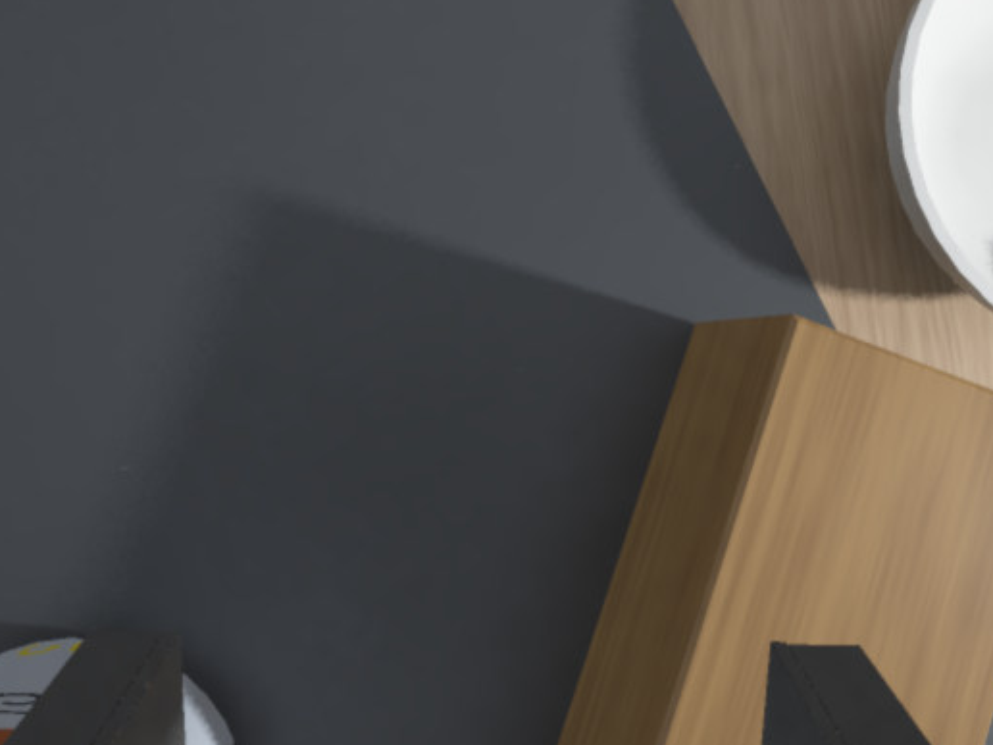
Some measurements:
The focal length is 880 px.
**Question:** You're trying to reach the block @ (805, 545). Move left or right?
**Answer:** Relative to the gripper, the block @ (805, 545) is on the right.

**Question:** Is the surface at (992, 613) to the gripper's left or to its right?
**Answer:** With the gripper as reference, the surface at (992, 613) sits to the right.

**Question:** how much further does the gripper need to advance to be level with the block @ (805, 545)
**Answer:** The gripper's remaining advance to be level with the block @ (805, 545) is 5.1 cm.

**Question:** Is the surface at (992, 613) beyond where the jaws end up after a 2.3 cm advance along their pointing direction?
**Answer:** yes

